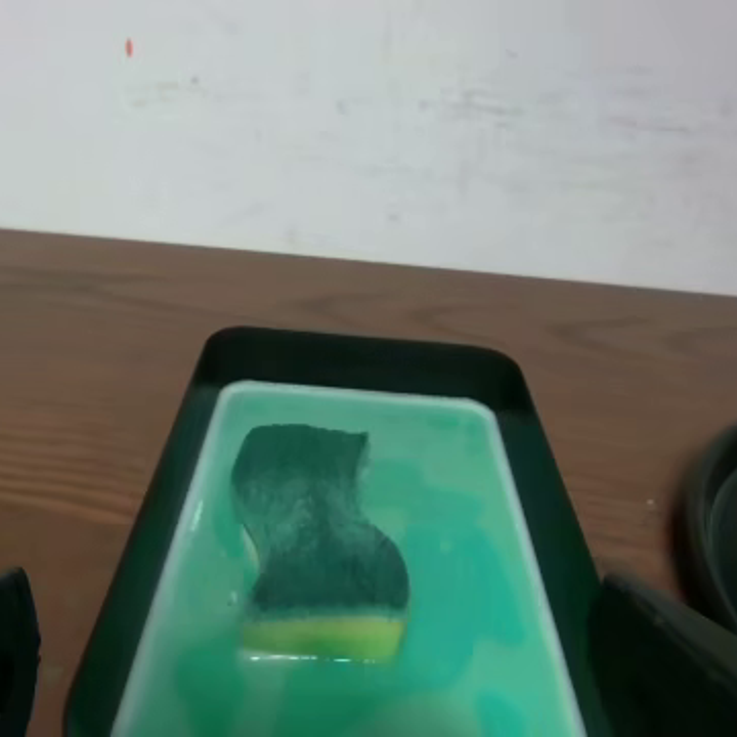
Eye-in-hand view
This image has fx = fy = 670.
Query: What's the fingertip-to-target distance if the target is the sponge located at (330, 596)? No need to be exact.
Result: 17 cm
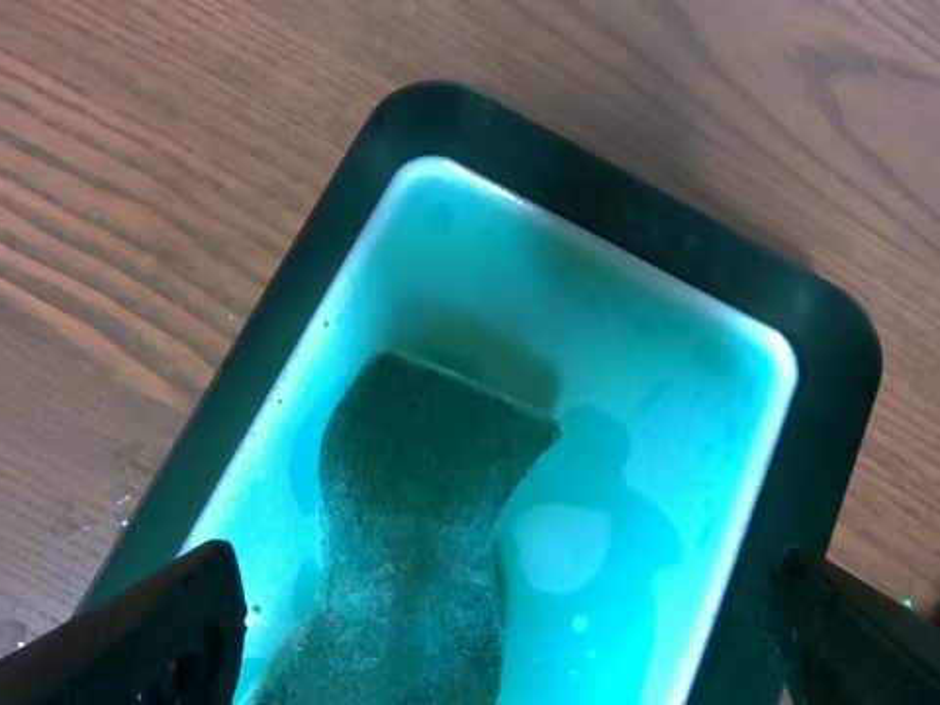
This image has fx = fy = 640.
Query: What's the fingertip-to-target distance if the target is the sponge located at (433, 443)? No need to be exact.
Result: 9 cm
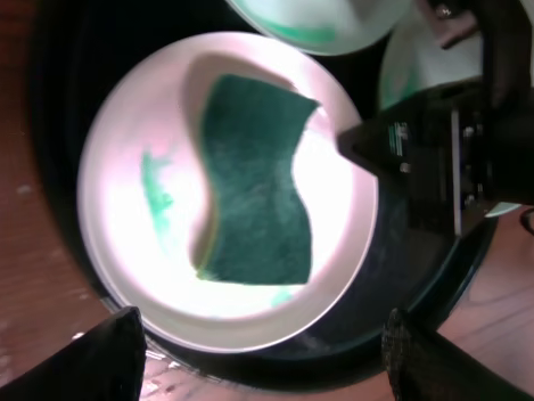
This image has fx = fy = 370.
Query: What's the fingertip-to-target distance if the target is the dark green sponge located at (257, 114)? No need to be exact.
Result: 13 cm
